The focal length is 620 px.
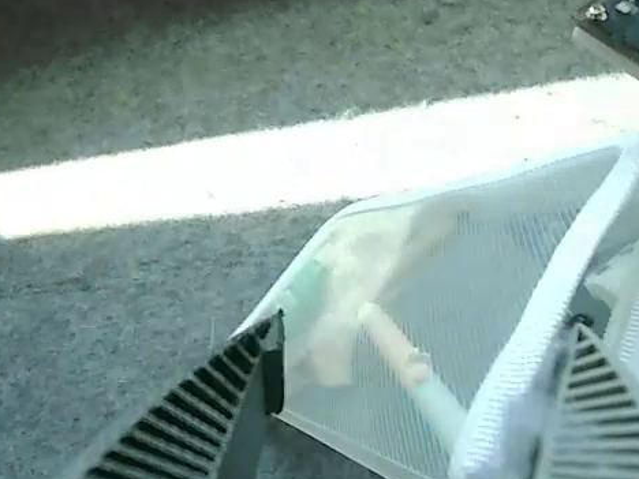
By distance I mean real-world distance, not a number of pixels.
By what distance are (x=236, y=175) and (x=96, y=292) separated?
0.352 feet

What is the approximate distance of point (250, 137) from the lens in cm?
38.7

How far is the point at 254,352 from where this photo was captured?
0.400 ft

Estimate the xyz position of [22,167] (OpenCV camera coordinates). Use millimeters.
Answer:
(-192, -47, 398)

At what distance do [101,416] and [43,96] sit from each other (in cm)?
22.5

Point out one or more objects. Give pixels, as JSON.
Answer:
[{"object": "pouch", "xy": [478, 254]}]

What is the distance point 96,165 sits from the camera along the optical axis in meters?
0.392

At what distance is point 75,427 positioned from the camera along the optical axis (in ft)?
1.074

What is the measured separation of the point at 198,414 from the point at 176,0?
403mm

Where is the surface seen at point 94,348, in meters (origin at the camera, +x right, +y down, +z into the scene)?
(-0.125, 0.061, 0.343)

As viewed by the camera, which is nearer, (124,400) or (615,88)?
(124,400)

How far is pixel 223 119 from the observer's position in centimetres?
39.5

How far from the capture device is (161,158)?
0.388 meters

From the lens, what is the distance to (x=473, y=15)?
405 mm

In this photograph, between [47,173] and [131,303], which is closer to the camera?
[131,303]

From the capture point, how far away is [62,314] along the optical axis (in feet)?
1.161

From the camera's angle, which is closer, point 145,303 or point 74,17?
point 145,303

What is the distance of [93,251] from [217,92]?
0.130 metres
